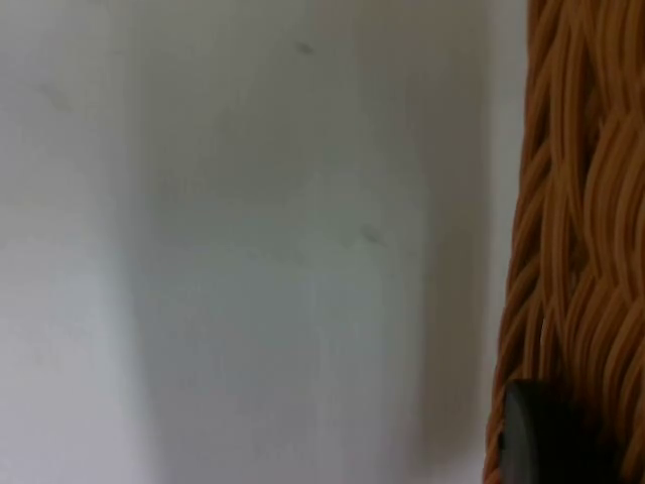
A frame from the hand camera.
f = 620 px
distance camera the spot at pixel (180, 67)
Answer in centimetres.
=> approx. 15.0 cm
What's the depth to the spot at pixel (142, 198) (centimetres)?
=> approx. 15.3 cm
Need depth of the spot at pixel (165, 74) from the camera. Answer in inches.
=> approx. 5.9 in
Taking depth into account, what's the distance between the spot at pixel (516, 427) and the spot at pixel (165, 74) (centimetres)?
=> approx. 11.0 cm
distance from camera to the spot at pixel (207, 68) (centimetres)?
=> approx. 15.3 cm
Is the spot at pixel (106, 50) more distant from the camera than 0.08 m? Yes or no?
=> yes
